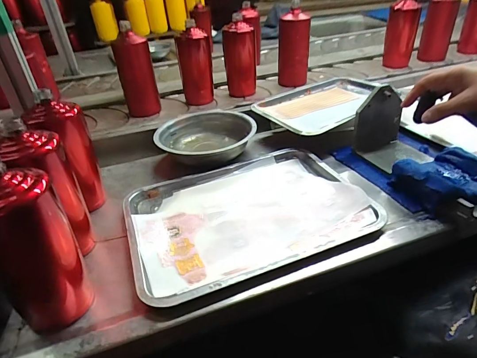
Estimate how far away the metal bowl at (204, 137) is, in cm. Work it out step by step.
Opposite edges: (153, 142), (257, 125)
Real span ≈ 21.8 cm
Span in the image = √((257 − 153)² + (142 − 125)²) = 105 px
Focal length ≈ 330 px
Distance = focal length × real span / span in the image = 330 × 21.8 / 105 = 68.5 cm
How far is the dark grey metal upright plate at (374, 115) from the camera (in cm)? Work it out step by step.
Opposite edges: (382, 85), (371, 152)
Real span ≈ 12.4 cm
Span in the image = √((382 − 371)² + (152 − 85)²) = 68 px
Distance = focal length × real span / span in the image = 330 × 12.4 / 68 = 60.2 cm
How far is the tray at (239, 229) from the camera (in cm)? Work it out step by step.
Opposite edges: (139, 298), (385, 209)
Real span ≈ 39.6 cm
Span in the image = √((385 − 139)² + (298 − 209)²) = 262 px
Distance = focal length × real span / span in the image = 330 × 39.6 / 262 = 49.9 cm
